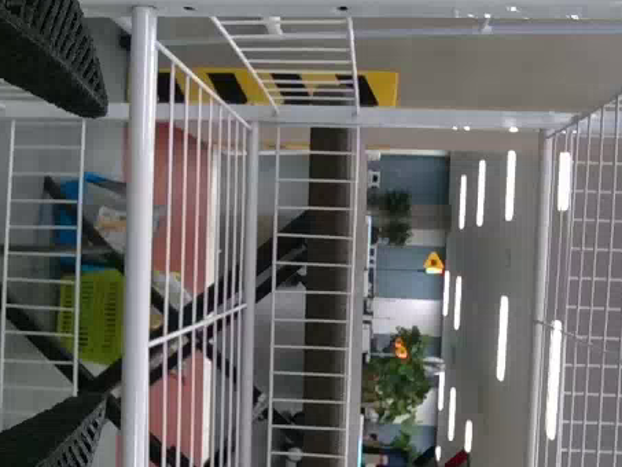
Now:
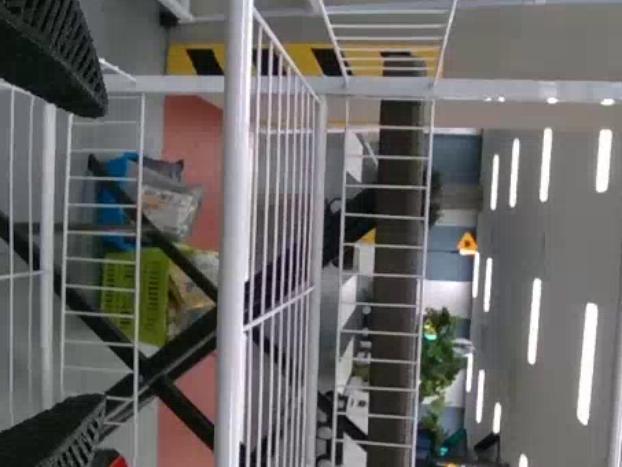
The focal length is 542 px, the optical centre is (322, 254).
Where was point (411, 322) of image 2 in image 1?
[341, 337]
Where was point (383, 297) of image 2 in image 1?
[316, 313]
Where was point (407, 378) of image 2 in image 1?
[338, 391]
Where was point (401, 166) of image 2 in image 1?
[329, 189]
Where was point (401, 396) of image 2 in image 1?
[334, 408]
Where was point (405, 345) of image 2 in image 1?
[336, 359]
